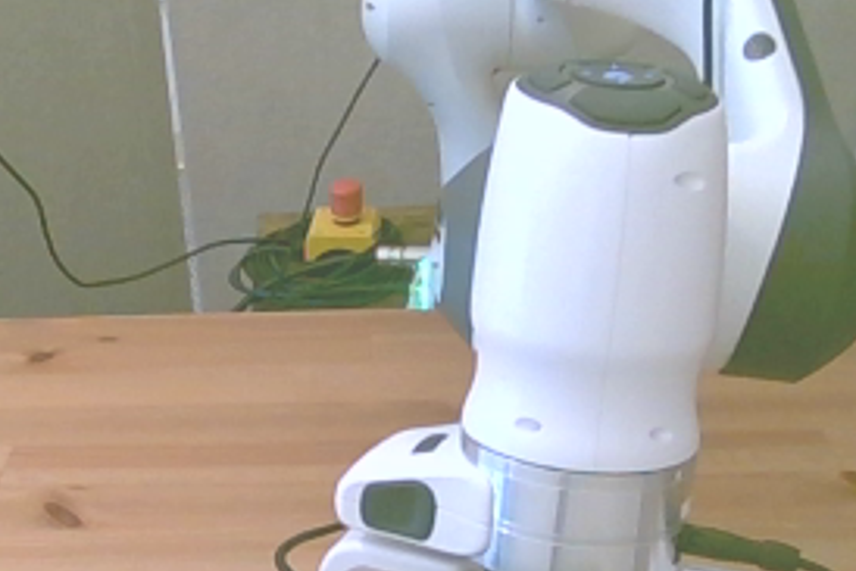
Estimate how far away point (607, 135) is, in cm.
39.2
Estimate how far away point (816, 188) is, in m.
0.481
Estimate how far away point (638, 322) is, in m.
0.403
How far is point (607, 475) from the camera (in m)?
0.420
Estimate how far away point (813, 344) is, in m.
0.487
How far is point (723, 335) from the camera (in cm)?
49.1
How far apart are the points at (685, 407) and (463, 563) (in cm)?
10.2
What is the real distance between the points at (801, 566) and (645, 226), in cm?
14.0
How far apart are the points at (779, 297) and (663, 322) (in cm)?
10.0
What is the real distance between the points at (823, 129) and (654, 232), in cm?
16.6
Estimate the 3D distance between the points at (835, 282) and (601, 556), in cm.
14.9
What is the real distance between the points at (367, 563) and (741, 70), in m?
0.272
